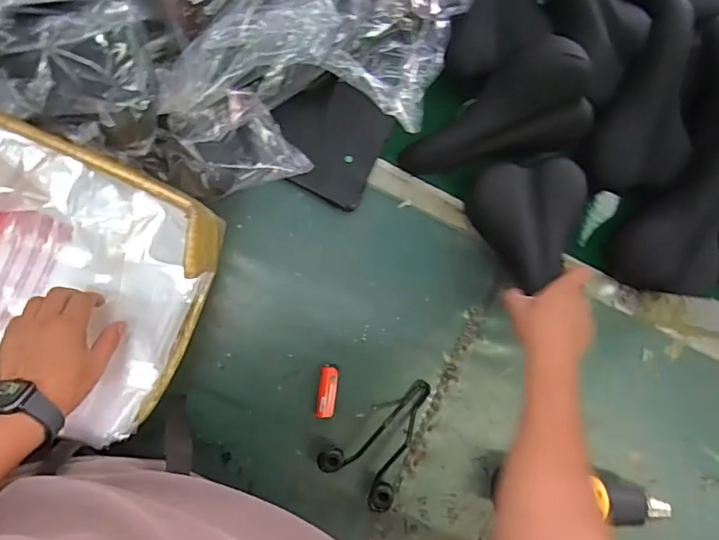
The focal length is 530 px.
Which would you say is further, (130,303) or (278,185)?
(278,185)

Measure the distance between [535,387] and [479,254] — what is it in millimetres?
239

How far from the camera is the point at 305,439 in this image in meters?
0.743

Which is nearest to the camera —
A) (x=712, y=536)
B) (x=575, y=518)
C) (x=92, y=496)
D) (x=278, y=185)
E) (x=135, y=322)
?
(x=92, y=496)

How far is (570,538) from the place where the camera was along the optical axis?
42.7cm

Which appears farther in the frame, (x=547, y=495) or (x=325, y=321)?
(x=325, y=321)

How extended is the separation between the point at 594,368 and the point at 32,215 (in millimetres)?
816

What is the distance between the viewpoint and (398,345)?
76.9 cm

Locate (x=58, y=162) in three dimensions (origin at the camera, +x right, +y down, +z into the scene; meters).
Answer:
(-0.341, -0.122, 0.597)

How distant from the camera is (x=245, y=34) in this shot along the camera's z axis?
539mm

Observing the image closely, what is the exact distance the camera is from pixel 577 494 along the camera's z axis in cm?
46.0

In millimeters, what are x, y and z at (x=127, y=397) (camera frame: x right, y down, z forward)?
(-280, 153, 635)

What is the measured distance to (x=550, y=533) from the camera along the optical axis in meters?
0.433

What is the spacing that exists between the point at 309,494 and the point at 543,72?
647mm

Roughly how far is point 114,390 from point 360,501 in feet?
1.194

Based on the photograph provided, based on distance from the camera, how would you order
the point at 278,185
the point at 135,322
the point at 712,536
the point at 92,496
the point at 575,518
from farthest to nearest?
1. the point at 712,536
2. the point at 278,185
3. the point at 135,322
4. the point at 575,518
5. the point at 92,496

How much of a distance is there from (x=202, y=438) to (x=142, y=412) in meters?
0.119

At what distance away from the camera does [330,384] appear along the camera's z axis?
2.422ft

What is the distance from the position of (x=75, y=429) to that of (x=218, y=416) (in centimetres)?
18.2

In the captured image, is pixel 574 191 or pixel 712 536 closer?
pixel 574 191

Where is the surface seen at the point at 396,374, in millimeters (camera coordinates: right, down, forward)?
(54, 152, 767)

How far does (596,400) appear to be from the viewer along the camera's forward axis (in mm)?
843

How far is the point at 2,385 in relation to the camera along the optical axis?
0.509m
